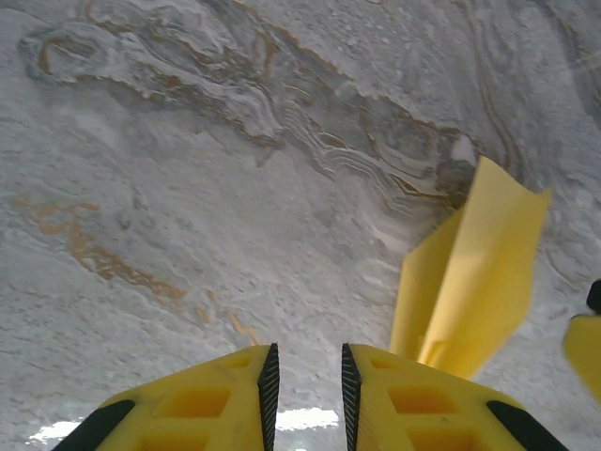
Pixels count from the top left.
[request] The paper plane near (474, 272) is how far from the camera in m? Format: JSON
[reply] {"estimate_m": 0.204}
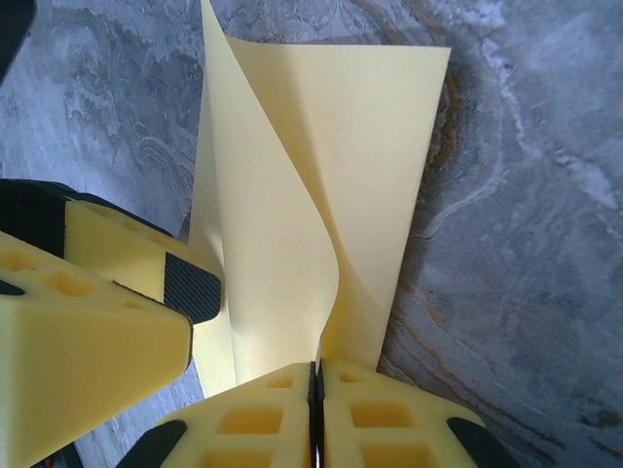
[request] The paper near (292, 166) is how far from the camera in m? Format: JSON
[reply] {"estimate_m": 0.096}
